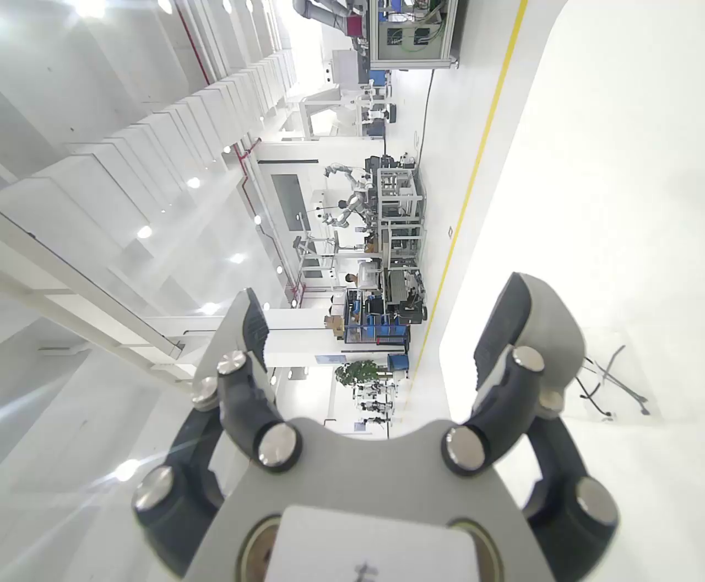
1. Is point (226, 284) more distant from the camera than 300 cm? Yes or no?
yes
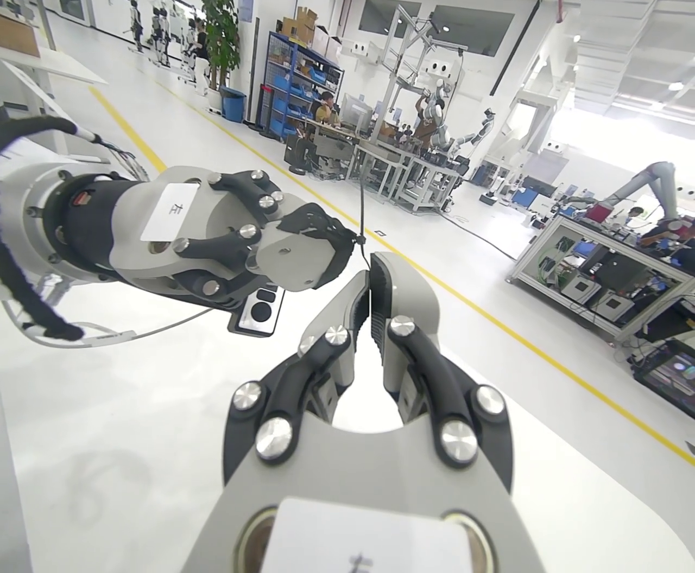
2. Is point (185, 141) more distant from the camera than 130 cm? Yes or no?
yes
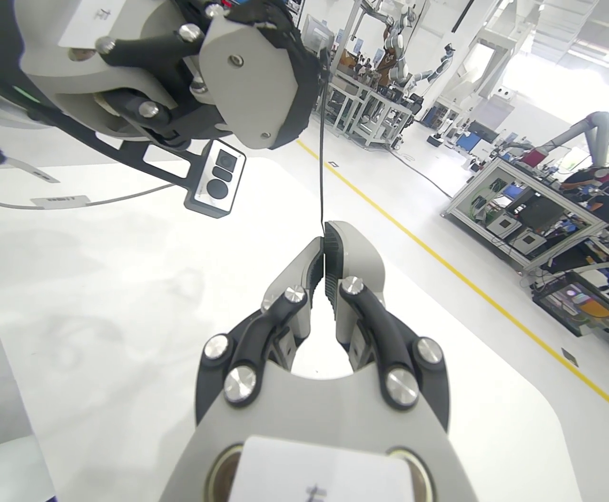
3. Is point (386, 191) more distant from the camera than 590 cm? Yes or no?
no
